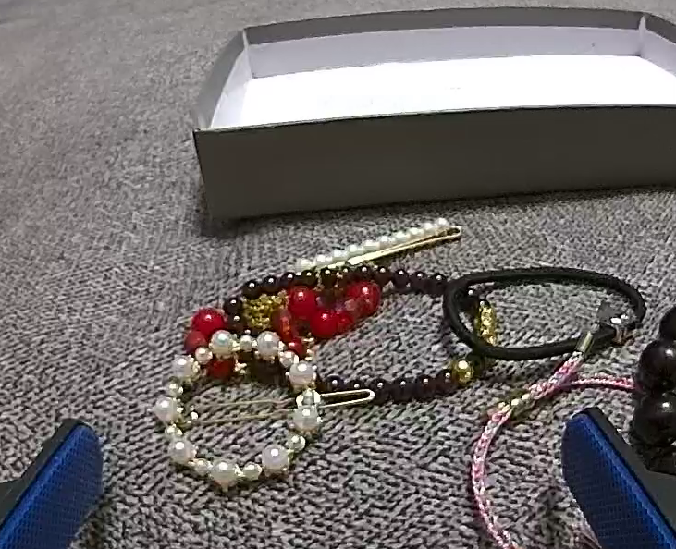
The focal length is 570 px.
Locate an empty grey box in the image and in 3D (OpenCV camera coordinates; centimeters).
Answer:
[509, 152], at (6.2, -4.4, 19.6)

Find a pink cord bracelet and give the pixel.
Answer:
(504,503)

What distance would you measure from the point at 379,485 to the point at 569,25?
35.1 centimetres

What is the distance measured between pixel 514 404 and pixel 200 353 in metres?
0.078

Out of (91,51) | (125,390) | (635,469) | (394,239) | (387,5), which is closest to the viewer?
(635,469)

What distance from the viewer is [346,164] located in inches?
7.74

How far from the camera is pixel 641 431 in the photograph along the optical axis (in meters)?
0.124

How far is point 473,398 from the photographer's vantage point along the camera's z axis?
13.7 cm

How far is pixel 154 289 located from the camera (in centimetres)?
18.1

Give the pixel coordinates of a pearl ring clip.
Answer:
(240, 424)

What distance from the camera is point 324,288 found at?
166mm

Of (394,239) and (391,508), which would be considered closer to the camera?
(391,508)

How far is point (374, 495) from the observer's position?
0.120m

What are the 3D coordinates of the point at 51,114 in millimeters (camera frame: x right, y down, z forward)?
(-188, -104, 330)

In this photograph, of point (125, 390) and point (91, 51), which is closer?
point (125, 390)

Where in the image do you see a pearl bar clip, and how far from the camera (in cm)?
[379,244], 18.8 cm

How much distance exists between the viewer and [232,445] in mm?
128

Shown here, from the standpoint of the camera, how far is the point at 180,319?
0.539 ft

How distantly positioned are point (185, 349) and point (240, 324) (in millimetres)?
17

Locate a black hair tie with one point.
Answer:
[546, 313]

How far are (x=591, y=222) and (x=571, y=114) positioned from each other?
0.040 meters

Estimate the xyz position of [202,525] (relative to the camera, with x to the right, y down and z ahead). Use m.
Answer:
(-0.030, 0.056, 0.116)
